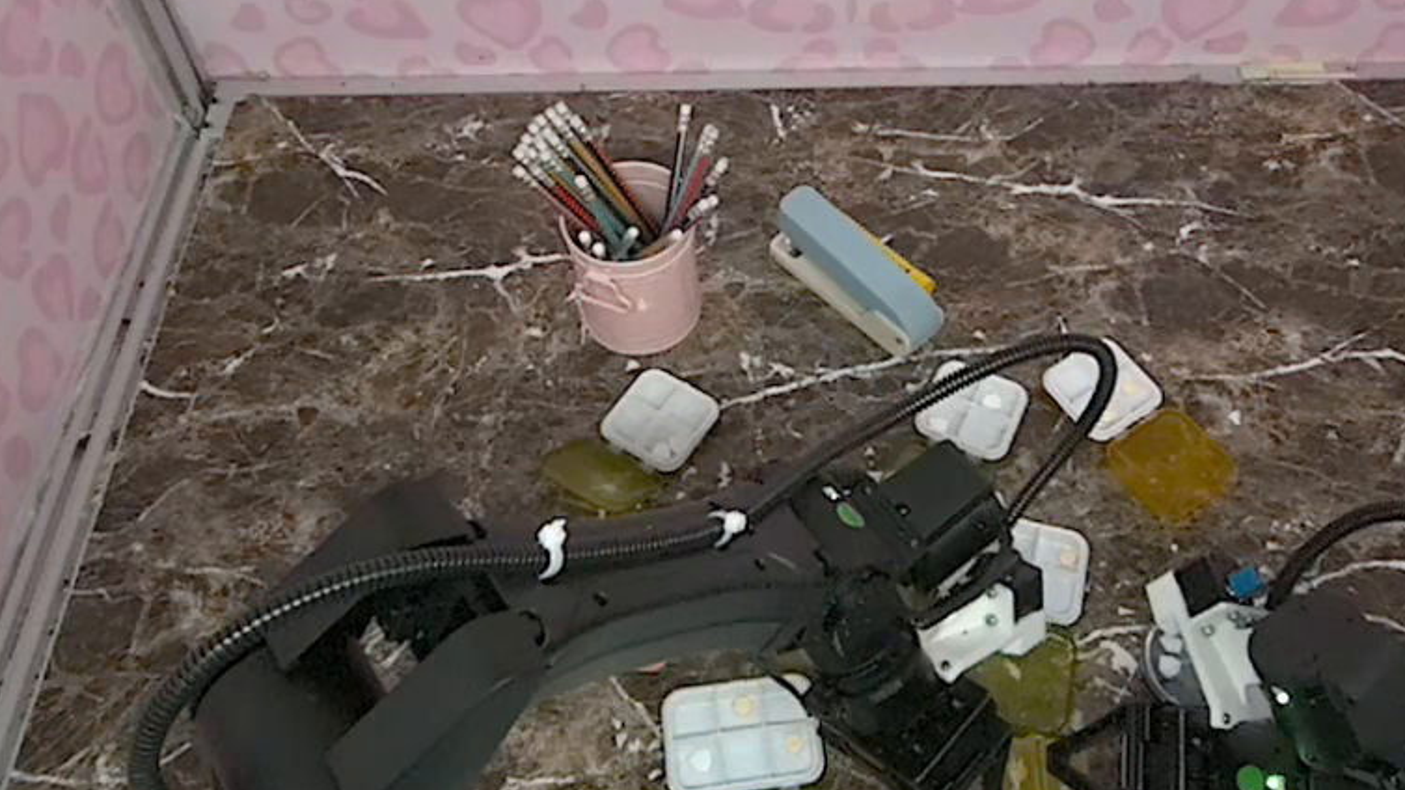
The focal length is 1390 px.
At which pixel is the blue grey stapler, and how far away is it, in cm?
(845, 259), 105.2 cm
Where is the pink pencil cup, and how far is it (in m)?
(640, 278), 0.988 m
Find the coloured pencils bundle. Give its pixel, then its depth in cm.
(613, 215), 102.1 cm
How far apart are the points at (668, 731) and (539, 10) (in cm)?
62.4
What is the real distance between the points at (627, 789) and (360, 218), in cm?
51.8
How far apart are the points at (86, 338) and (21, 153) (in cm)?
17.1
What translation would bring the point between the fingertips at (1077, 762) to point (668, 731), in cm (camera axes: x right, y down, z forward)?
-24.2, 0.5, 6.0
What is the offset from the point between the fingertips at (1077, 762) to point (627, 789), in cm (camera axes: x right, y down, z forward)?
-26.6, 3.5, 4.8
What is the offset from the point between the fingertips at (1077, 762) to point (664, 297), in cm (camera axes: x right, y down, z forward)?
-25.8, -25.4, 22.0
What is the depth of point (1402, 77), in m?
1.247
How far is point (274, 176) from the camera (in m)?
1.183
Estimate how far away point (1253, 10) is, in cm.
122.0
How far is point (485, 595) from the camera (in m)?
0.500
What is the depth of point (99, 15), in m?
1.148
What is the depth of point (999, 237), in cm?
112.4
